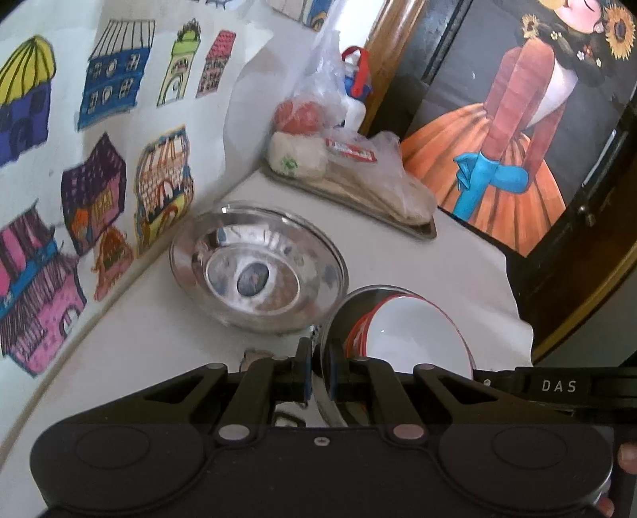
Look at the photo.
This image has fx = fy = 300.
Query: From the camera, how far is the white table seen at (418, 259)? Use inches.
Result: About 16.7 inches
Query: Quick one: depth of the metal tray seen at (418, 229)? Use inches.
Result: About 18.4 inches
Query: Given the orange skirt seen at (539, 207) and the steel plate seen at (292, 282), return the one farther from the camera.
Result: The orange skirt
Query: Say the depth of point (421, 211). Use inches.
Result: About 17.7 inches
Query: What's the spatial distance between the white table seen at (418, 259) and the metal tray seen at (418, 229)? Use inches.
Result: About 2.7 inches
